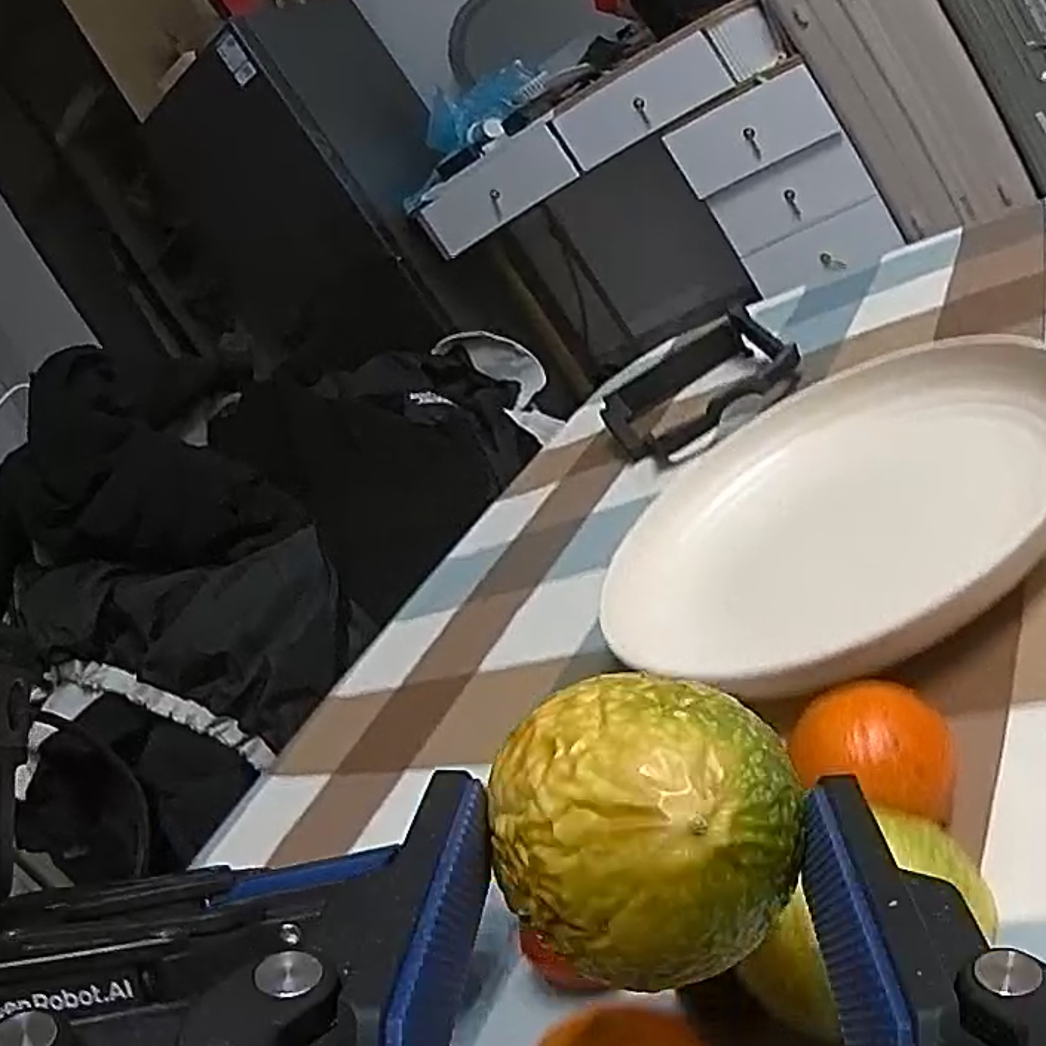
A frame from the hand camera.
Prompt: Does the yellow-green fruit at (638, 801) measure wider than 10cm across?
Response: no

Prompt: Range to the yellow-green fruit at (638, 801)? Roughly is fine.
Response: 10cm

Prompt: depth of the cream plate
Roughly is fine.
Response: 34cm

